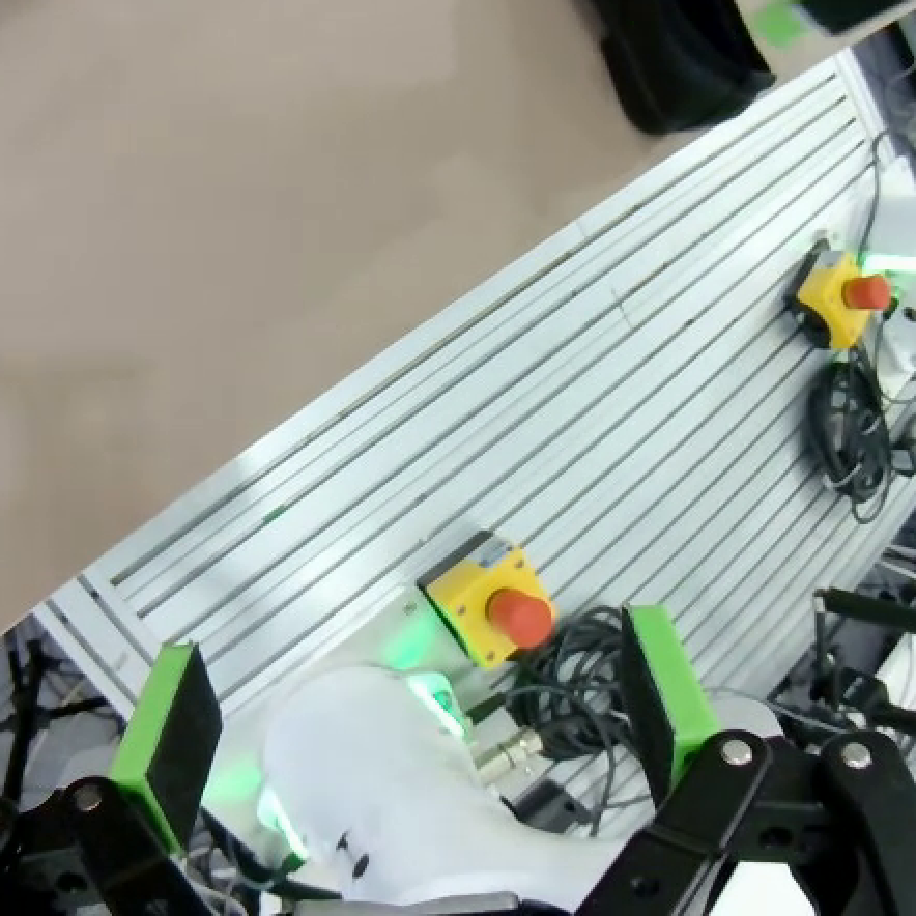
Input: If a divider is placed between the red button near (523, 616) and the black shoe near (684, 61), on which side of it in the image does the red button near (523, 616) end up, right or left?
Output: Left.
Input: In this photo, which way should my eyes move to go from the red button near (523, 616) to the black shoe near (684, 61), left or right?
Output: Right.
